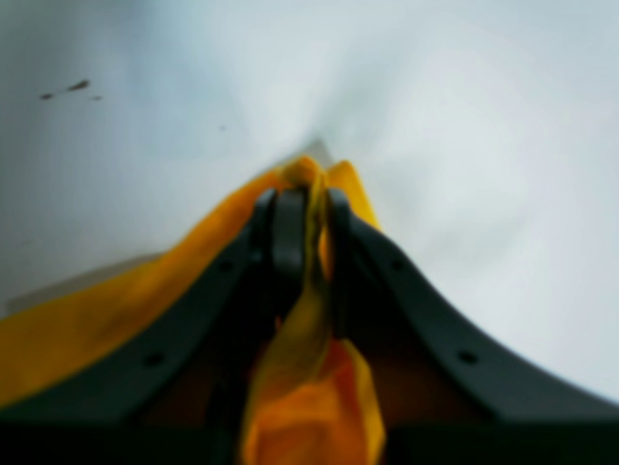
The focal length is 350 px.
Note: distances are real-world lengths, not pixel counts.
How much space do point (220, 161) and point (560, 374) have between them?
0.738 ft

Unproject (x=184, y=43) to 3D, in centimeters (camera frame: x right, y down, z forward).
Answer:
(-7.2, -10.8, 20.2)

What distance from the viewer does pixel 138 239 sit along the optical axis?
182mm

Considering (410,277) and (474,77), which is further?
(474,77)

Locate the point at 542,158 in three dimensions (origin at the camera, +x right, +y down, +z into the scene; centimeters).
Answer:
(14.5, -4.6, 21.9)

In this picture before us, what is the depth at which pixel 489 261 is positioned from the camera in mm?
204

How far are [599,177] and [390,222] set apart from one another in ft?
0.469

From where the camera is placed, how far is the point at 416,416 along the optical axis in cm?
6.6

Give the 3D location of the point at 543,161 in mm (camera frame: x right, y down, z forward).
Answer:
(146, -44, 218)

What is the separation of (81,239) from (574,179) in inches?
11.27

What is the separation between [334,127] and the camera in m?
0.205

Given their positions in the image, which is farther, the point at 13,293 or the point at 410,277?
the point at 13,293

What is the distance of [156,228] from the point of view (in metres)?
0.184

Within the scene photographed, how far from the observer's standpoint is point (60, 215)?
17.9 cm

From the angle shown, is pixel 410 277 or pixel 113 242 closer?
pixel 410 277

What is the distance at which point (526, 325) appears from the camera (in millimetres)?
200

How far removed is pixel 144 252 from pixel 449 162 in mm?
178

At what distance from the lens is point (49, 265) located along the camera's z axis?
0.175 m

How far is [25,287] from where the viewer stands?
0.565ft

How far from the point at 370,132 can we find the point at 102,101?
149 mm

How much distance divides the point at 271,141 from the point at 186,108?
0.163ft
